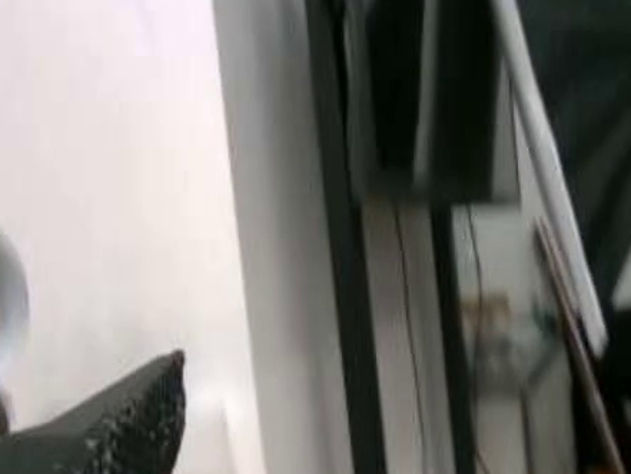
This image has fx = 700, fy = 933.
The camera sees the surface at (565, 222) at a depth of 118.8 centimeters.
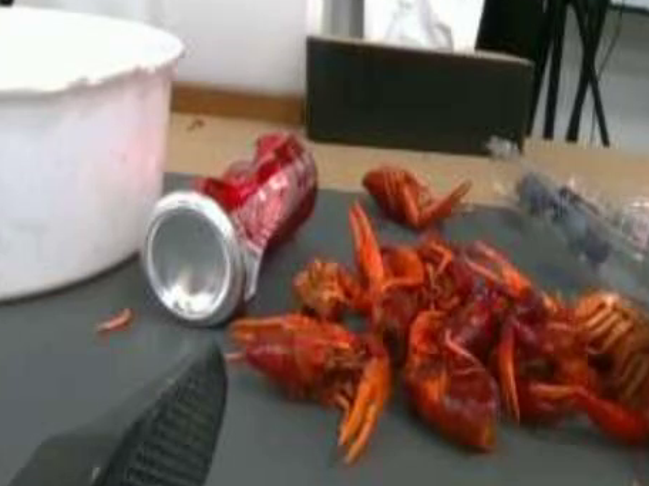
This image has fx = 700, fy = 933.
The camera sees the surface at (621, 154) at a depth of 78.4 centimeters.
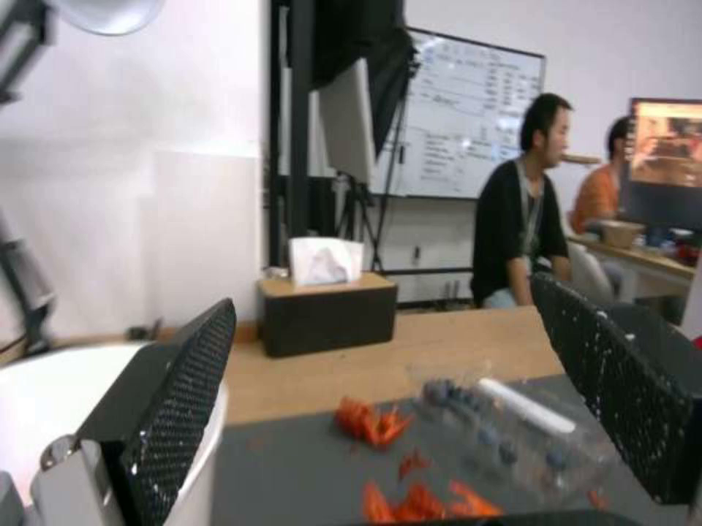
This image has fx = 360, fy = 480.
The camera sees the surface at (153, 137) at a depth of 55.7 centimeters.
